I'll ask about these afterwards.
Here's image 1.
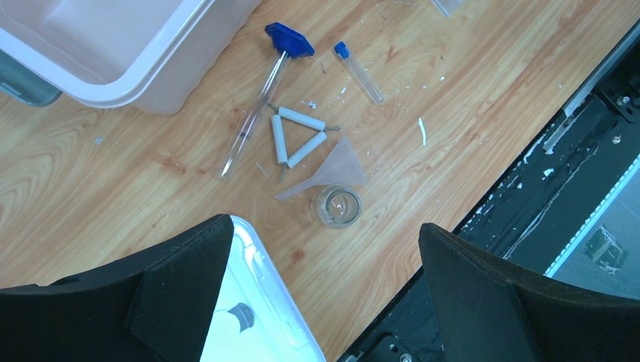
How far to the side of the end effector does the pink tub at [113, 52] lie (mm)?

Left 232 millimetres.

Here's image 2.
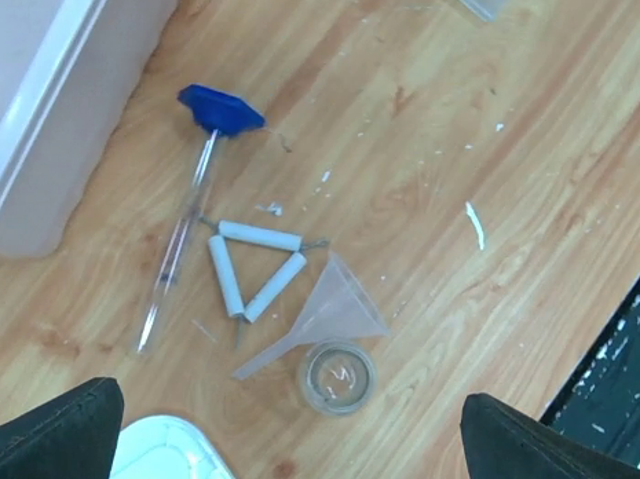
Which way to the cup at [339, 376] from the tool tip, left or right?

Right.

